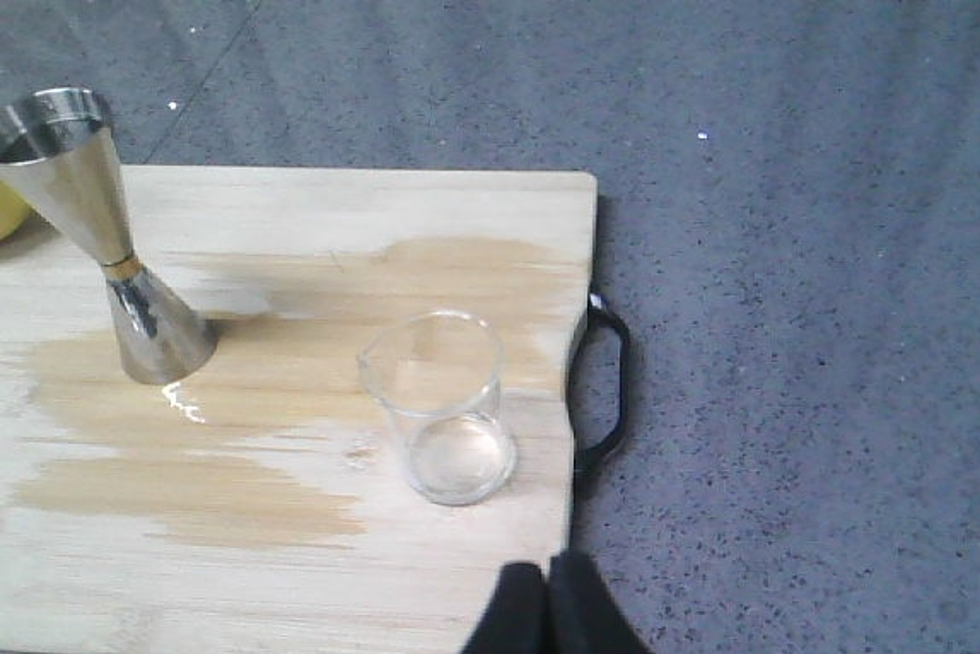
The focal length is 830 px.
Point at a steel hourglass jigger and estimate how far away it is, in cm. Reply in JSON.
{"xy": [108, 233], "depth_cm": 31.3}
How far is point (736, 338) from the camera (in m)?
0.38
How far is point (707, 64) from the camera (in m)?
0.54
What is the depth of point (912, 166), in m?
0.46
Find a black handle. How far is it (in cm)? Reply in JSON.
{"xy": [601, 385], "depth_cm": 37.0}
